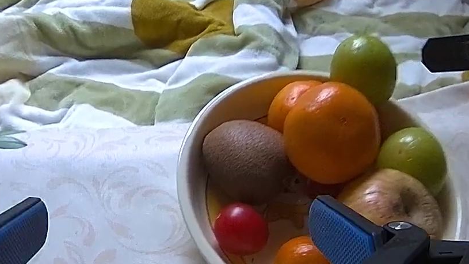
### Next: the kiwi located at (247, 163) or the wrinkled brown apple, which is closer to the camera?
wrinkled brown apple

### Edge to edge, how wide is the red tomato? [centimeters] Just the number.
3.2

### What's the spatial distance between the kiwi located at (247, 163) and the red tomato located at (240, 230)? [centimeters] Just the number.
4.1

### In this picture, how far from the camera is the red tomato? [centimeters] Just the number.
23.4

